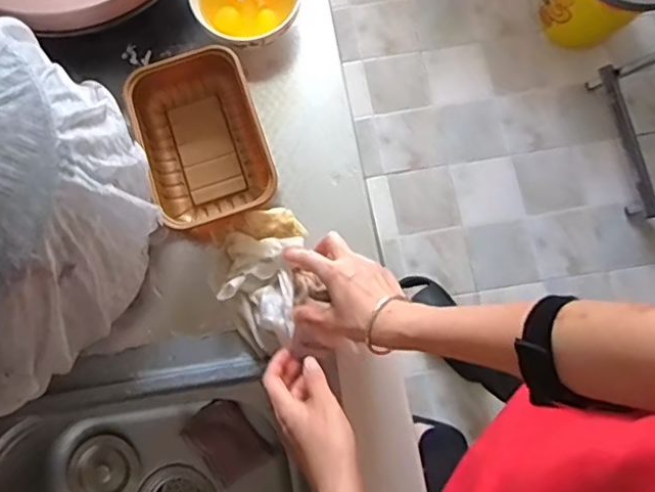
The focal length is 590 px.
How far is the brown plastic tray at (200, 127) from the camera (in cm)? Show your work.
Edge pixels: (174, 56), (228, 218)
Actual span ≈ 19.3 cm
Span in the image = √((228 − 174)² + (218 − 56)²) = 171 px
Distance from the camera = focal length × actual span ÷ span in the image = 590 × 19.3 ÷ 171 = 66.6 cm
